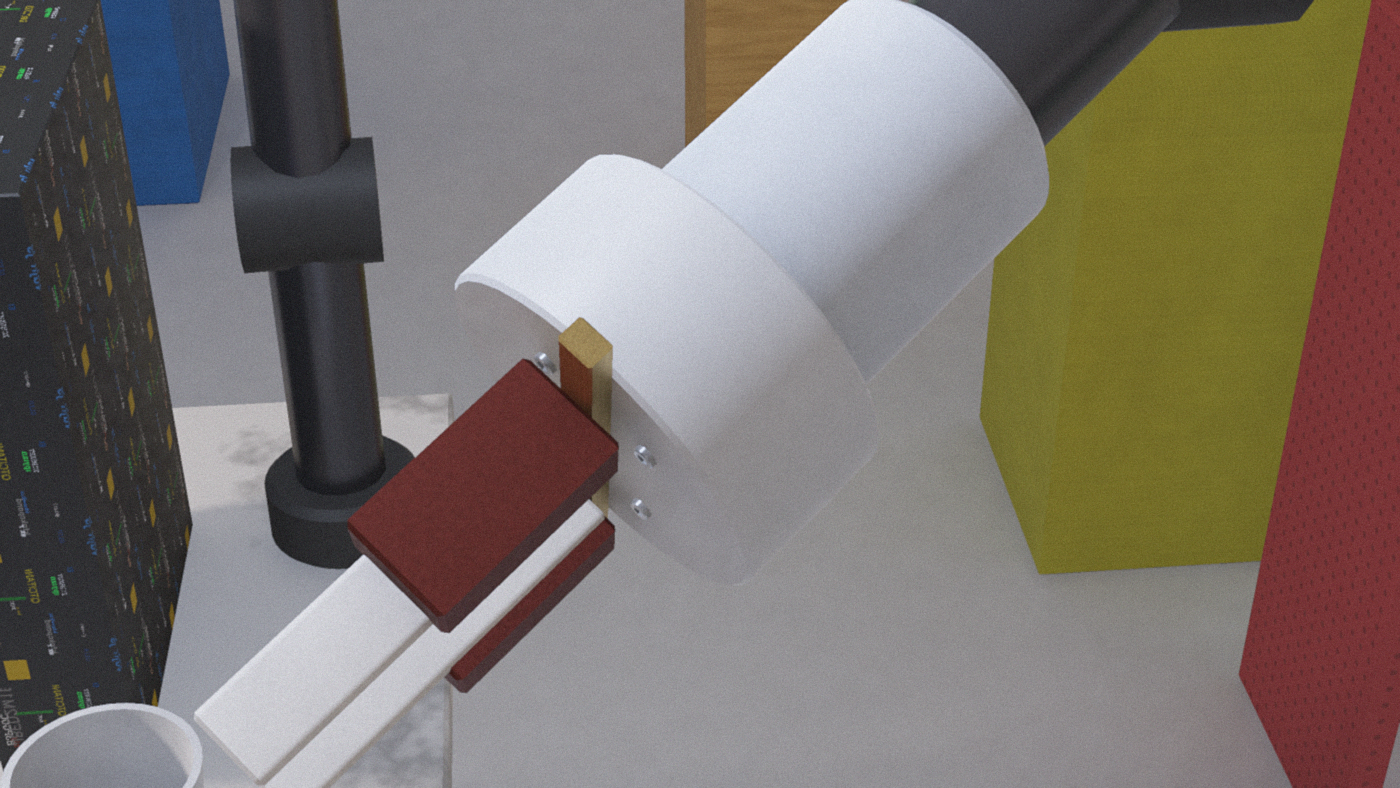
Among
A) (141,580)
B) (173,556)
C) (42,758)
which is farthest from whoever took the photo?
(173,556)

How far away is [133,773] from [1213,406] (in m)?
1.60

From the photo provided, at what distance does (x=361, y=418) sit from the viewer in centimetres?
92.1

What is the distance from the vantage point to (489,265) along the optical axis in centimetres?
37.8

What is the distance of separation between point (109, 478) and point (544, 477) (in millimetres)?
485

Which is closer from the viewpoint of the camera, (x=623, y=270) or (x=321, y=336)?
(x=623, y=270)

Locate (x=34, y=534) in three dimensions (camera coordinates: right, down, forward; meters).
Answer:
(-0.252, 0.053, 0.756)

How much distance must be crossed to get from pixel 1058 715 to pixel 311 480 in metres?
1.27

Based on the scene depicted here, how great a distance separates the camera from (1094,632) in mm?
2153

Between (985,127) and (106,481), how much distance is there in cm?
49.8

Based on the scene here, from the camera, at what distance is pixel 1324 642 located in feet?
6.08

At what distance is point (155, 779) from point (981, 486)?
1744 millimetres

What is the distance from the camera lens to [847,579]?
7.312 ft

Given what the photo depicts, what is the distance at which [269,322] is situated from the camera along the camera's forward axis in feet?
8.81

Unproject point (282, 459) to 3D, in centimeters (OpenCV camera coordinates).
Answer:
(-20.1, 3.1, 96.1)

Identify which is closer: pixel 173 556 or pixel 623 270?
pixel 623 270

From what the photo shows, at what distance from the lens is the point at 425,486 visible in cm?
35.4

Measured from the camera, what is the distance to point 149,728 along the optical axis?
702 mm

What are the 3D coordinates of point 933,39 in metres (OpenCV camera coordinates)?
(0.046, -0.070, 0.395)

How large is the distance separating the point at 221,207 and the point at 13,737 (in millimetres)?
2227

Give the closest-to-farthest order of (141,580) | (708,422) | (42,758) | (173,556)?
(708,422) → (42,758) → (141,580) → (173,556)

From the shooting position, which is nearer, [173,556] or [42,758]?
[42,758]

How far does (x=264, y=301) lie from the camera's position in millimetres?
2730
